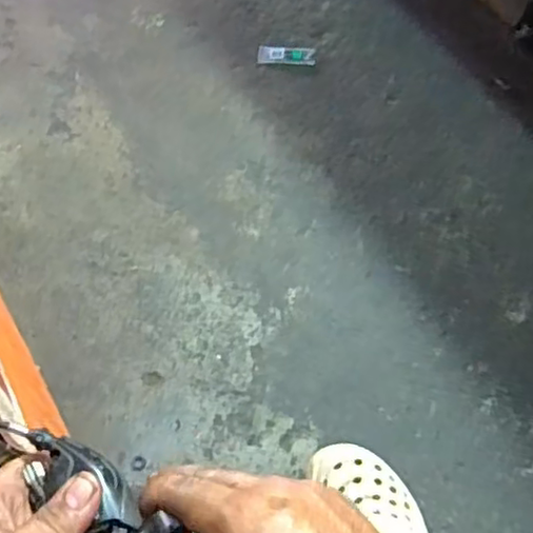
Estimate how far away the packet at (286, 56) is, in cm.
124.9
